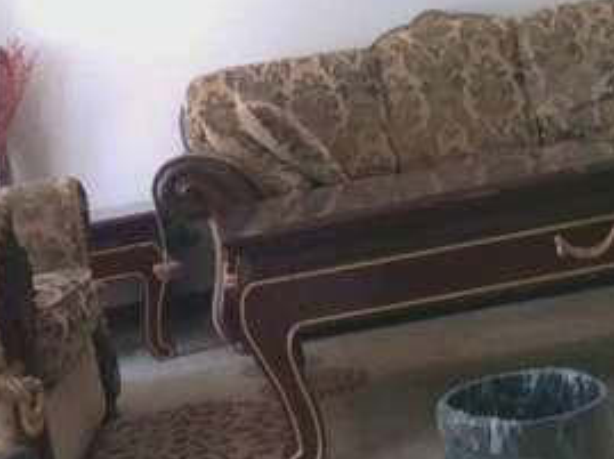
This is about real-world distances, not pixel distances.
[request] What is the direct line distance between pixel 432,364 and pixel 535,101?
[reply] about 1.43m
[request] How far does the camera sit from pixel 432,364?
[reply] about 2.44m
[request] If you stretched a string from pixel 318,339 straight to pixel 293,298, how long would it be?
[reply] about 1.10m
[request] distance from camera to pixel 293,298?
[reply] about 1.72m
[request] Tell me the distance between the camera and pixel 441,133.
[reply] about 3.46m
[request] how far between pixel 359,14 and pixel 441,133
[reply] about 0.65m
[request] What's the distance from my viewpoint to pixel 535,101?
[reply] about 3.49m
